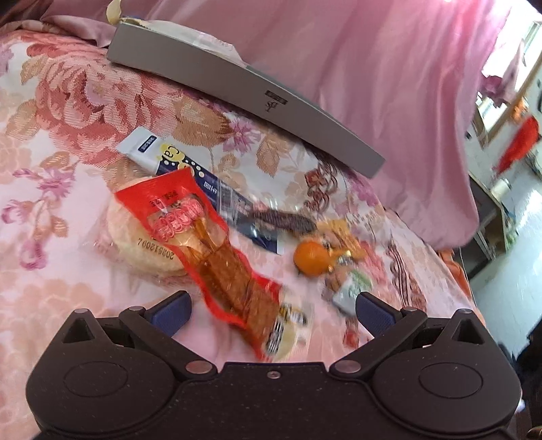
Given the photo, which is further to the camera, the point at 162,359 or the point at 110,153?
the point at 110,153

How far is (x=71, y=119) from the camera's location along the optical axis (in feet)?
0.470

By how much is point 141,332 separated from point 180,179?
0.114 meters

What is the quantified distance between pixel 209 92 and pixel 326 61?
360 millimetres

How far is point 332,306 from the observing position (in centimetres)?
22.0

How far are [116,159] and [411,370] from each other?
216 millimetres

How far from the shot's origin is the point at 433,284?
439 mm

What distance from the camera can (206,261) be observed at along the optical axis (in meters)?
0.151

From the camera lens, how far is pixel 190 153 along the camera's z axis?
0.210 m

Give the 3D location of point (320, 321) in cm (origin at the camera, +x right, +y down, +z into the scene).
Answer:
(3.9, 7.3, 20.0)

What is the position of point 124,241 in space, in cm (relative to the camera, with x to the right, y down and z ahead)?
(-8.2, 0.5, 12.2)

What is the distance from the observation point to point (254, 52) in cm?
37.1

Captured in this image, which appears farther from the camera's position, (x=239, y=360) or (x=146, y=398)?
(x=239, y=360)

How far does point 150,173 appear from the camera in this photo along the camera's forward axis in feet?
0.573

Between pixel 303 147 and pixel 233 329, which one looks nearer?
pixel 233 329

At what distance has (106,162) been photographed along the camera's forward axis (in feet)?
0.523

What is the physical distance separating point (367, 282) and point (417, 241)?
0.378 meters

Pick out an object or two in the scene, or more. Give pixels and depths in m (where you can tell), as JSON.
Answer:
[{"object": "room floor", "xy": [508, 257]}, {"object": "flat grey box", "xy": [244, 88], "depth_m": 0.196}, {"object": "yellow packet", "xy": [342, 237], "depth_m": 0.309}, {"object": "blue-white packet", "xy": [190, 172]}, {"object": "round wrapped pastry", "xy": [135, 237], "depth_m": 0.128}, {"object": "red spicy-strip packet", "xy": [216, 250], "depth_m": 0.160}]
